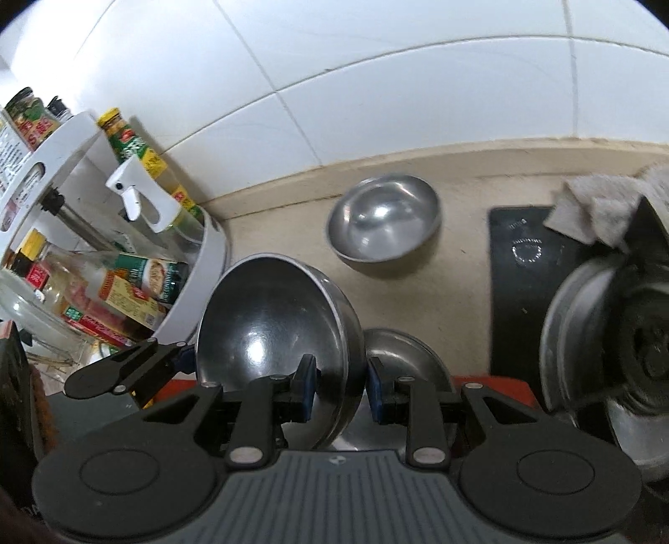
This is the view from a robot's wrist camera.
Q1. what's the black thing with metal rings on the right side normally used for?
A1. it looks like a stove, which is used for cooking food.

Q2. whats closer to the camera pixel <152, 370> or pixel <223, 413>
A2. pixel <223, 413>

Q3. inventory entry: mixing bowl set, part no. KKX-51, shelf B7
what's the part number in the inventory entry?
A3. KKX-51

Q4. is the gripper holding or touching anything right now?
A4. it seems to have a shiny metal bowl between or right at its fingers, though it's hard to tell if it's firmly gripped.

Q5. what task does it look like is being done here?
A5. it looks like metal bowls are being picked up or moved around on a kitchen counter.

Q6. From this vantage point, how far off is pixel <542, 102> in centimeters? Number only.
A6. 22.8

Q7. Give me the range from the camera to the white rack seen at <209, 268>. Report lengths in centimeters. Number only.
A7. 39.2

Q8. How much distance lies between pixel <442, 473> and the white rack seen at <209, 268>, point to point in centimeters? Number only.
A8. 39.6

